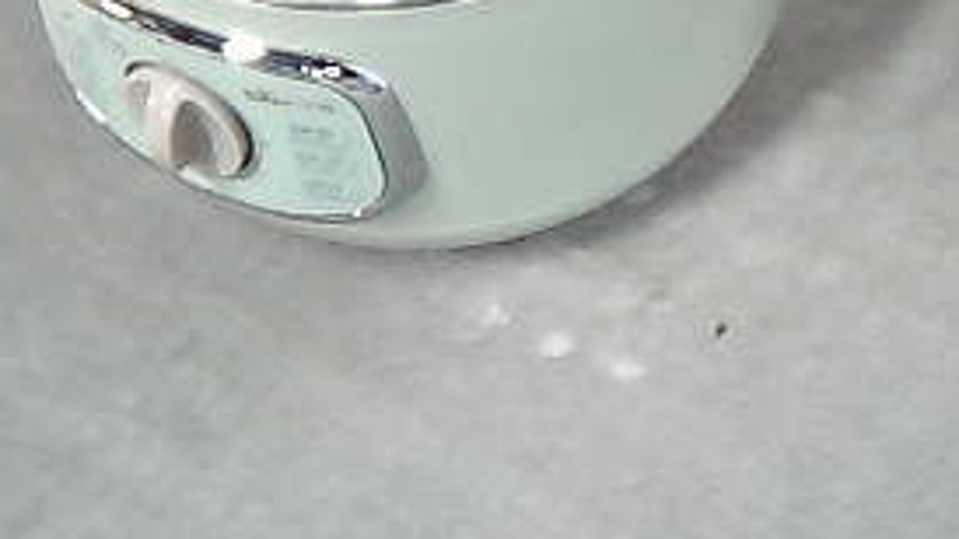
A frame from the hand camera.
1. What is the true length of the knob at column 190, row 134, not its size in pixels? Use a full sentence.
The true length of the knob at column 190, row 134, not its pixel size, is 1.5 inches.
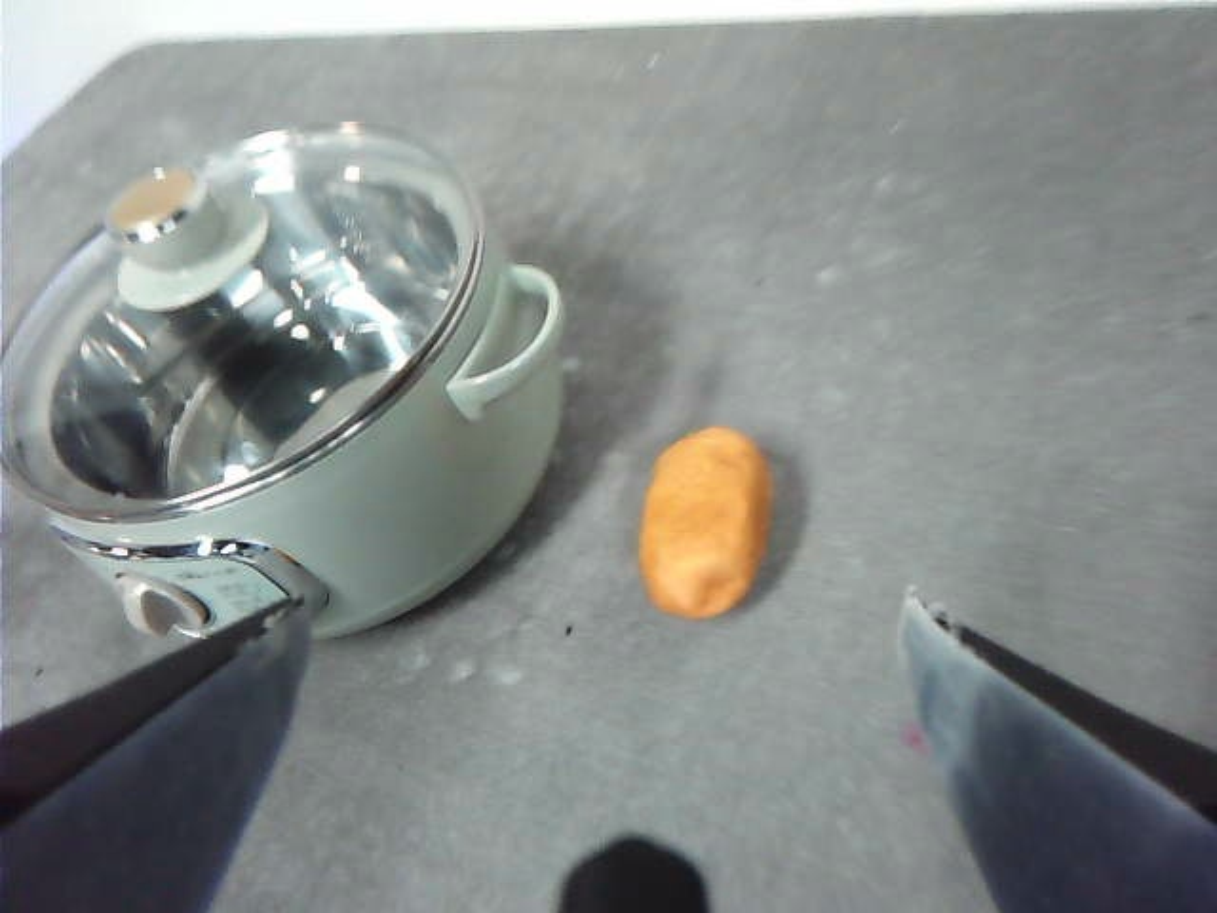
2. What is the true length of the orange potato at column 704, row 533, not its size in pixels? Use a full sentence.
The true length of the orange potato at column 704, row 533, not its pixel size, is 3.4 inches.
